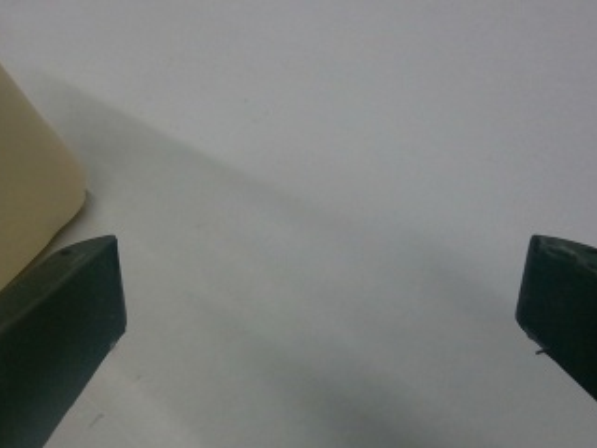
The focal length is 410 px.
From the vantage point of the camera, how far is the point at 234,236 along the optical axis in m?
0.174

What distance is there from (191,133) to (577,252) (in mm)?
178

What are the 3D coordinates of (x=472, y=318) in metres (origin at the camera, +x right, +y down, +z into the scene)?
(0.062, 0.034, 0.147)

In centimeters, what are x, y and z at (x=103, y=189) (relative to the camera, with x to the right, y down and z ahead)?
(-9.6, -1.7, 19.4)

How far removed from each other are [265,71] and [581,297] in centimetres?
19.8

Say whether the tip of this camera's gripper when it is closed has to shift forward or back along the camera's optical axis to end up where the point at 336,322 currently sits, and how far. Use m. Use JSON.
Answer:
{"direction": "forward", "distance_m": 0.038}

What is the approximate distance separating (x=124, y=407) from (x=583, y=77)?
0.255m

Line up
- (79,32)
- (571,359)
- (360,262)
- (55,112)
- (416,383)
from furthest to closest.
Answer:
(79,32) > (55,112) > (360,262) > (416,383) > (571,359)

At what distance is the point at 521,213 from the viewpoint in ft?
0.553

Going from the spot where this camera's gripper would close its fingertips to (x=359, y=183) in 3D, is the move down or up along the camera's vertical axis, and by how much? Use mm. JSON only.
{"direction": "up", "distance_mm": 24}

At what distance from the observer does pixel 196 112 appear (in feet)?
0.713

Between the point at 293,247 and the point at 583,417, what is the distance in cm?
11.1

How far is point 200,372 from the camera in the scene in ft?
0.474

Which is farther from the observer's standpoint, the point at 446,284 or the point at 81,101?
the point at 81,101

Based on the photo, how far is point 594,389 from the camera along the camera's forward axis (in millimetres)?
75

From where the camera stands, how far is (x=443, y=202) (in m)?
0.174

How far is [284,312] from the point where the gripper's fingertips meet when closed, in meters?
0.051

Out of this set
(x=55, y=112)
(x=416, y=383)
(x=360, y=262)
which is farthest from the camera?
(x=55, y=112)

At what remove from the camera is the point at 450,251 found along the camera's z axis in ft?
0.532

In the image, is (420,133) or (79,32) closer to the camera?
(420,133)

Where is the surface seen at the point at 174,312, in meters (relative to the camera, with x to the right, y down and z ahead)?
(-0.049, 0.035, 0.158)

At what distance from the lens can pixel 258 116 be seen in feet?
0.696

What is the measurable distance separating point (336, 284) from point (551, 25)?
0.199 meters

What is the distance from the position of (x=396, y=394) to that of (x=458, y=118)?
133 millimetres

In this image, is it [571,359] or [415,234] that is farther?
[415,234]

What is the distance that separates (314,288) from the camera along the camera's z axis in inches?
6.24

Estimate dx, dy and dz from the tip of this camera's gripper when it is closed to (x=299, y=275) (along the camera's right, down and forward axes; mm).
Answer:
(-4, 14, 49)
